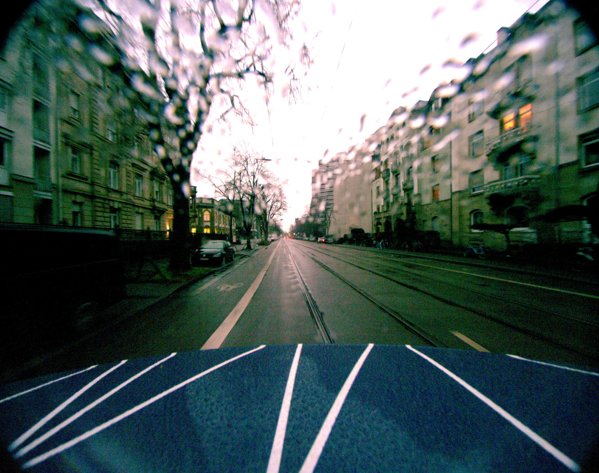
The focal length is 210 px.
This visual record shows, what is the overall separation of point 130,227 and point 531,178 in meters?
31.8

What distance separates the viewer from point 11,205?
438 inches

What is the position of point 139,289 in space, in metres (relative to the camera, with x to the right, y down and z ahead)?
(-5.13, 1.60, 6.72)

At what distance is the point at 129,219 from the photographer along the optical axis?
19.4 m

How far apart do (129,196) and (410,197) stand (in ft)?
107

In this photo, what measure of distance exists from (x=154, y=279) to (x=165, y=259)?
327 inches

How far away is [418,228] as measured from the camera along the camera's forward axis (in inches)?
1060

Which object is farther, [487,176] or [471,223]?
[471,223]

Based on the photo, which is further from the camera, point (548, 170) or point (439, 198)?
point (439, 198)

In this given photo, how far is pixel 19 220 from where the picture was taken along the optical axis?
11427 millimetres

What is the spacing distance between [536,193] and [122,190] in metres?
32.1

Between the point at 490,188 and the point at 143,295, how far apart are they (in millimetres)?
23390

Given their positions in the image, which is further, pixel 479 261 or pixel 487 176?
pixel 487 176

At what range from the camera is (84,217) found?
15.2 m

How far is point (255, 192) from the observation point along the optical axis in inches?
993

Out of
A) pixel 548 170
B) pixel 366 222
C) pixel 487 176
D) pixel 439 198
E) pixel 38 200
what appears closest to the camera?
pixel 38 200

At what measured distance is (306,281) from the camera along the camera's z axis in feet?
25.9

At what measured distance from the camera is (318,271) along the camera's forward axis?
10.1m

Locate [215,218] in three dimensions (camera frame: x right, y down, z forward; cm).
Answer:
(-1782, -434, 4413)

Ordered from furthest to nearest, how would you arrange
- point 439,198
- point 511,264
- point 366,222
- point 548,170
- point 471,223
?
point 366,222 > point 439,198 > point 471,223 > point 548,170 > point 511,264

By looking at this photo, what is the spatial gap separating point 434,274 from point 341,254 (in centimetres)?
1001

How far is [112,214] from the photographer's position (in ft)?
63.0

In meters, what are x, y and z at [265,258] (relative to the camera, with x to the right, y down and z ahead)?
(-2.74, 1.54, 16.24)
